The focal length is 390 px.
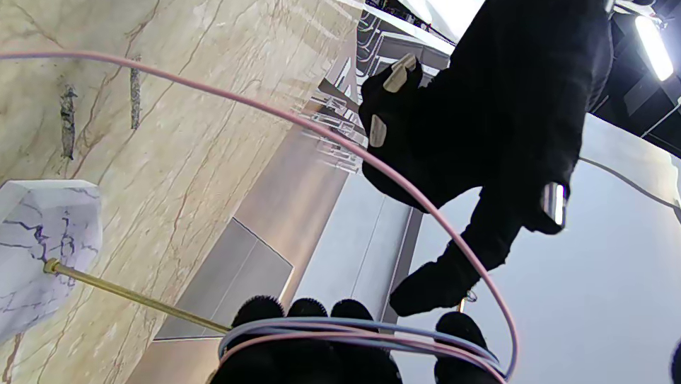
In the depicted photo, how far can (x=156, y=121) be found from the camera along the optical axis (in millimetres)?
306

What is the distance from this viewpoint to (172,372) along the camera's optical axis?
497 millimetres

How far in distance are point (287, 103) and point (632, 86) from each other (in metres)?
4.224

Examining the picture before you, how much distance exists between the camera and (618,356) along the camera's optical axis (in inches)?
27.73

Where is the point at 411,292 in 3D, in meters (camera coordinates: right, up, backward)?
(0.033, -0.046, -0.174)

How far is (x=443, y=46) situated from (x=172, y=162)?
3.807 ft

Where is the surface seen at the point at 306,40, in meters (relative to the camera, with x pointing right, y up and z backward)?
(-0.050, 0.232, -0.611)

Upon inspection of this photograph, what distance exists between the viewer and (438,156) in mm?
198

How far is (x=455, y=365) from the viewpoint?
0.330 feet

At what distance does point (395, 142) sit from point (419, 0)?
4.054m

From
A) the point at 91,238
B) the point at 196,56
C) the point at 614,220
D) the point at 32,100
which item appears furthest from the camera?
the point at 614,220

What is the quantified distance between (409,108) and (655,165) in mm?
1449

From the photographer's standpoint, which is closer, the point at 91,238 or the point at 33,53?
the point at 33,53

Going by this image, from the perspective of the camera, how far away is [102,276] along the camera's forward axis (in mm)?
318

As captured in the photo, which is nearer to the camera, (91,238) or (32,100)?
(32,100)

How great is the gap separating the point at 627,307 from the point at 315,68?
2.775 feet

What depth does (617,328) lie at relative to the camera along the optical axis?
74.8cm

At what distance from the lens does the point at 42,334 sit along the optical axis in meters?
0.273

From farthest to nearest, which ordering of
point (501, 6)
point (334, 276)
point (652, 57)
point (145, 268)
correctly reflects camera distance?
1. point (652, 57)
2. point (334, 276)
3. point (145, 268)
4. point (501, 6)

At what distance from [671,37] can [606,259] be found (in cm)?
374.7

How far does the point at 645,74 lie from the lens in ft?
11.180

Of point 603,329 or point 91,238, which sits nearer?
point 91,238

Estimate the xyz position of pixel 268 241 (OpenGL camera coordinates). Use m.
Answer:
(-0.117, -0.082, -0.650)
